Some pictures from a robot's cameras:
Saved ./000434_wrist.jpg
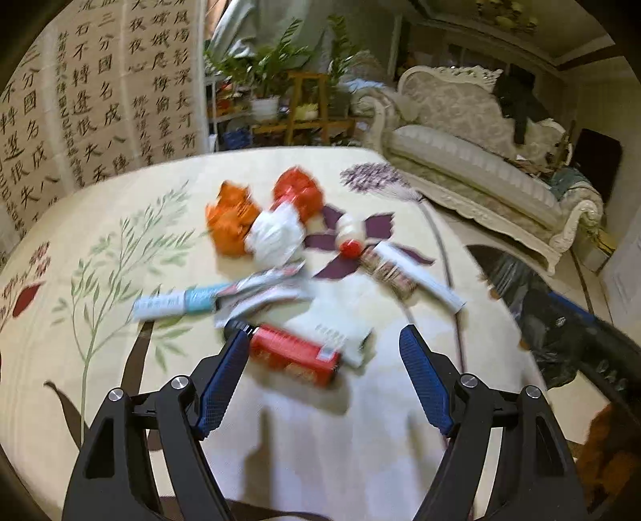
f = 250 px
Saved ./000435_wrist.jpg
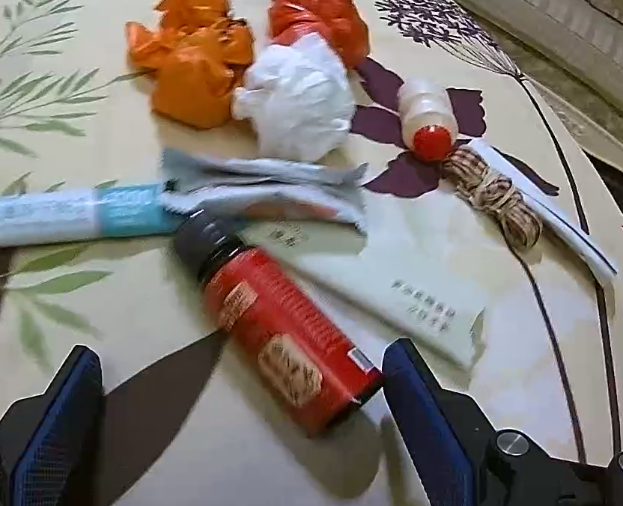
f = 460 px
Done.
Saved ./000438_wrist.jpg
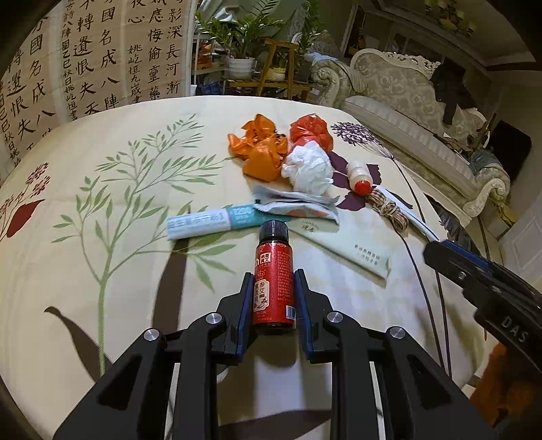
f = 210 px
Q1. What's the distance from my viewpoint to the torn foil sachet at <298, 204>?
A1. Roughly 15.8 centimeters.

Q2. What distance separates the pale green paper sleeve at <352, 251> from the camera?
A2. Roughly 14.9 centimeters.

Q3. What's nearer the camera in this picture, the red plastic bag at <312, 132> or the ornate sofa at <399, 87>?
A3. The red plastic bag.

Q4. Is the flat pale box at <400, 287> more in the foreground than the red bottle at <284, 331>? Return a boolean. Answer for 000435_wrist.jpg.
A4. False

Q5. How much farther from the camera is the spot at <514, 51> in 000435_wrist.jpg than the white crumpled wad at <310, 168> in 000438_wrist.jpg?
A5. 119.1 centimeters.

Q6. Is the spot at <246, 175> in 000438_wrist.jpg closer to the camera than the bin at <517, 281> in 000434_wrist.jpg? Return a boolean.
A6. True

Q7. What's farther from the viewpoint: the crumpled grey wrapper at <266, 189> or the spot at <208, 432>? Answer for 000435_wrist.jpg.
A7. The crumpled grey wrapper at <266, 189>.

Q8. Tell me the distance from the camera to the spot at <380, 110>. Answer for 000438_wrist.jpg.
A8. Roughly 121.2 centimeters.

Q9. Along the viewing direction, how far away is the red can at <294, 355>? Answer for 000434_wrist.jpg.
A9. Roughly 12.6 centimeters.

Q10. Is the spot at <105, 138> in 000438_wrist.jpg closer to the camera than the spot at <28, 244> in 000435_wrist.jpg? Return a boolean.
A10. False

